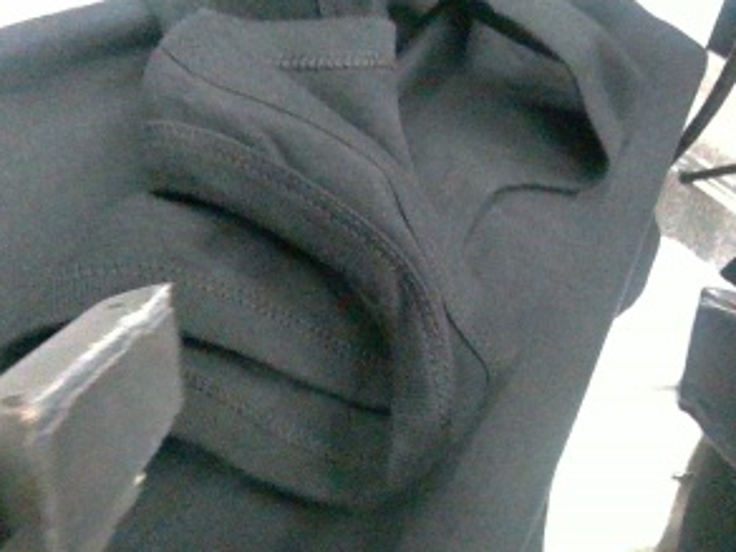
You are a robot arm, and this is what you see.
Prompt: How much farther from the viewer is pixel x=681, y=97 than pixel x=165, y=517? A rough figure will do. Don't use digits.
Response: Thirteen centimetres.

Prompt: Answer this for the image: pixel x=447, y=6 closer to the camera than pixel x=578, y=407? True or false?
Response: False.

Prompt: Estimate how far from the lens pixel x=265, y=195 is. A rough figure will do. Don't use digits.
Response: Thirteen centimetres.

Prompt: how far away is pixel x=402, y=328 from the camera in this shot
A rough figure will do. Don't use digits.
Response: Thirteen centimetres.

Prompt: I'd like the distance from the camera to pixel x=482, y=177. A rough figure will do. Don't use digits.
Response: Twenty centimetres.

